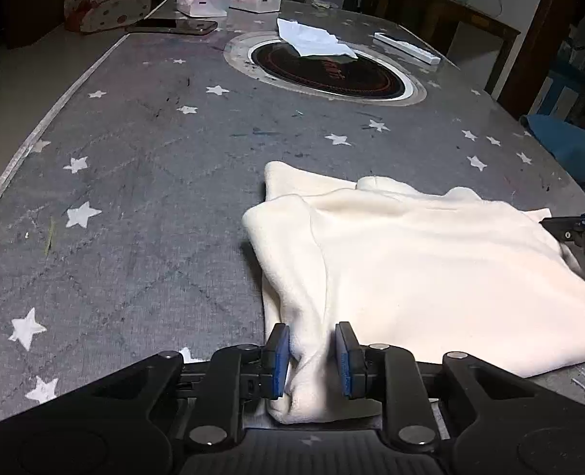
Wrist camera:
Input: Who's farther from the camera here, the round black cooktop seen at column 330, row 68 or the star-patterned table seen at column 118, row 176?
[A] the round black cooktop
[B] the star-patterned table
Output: A
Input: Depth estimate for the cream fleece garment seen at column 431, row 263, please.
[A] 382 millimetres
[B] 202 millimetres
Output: B
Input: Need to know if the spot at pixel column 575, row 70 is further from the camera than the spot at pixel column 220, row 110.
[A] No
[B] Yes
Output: B
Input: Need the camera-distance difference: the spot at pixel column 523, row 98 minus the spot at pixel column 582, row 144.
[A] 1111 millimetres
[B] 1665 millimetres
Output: A
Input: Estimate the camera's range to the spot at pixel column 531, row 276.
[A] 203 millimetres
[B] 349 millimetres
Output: A
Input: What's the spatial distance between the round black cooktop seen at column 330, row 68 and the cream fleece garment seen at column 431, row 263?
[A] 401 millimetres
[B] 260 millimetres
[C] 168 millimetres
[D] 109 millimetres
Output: A
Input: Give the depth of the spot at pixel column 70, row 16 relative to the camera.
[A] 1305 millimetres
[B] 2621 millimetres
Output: B
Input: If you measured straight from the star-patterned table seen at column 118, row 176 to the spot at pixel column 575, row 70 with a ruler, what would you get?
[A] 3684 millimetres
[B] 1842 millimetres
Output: A
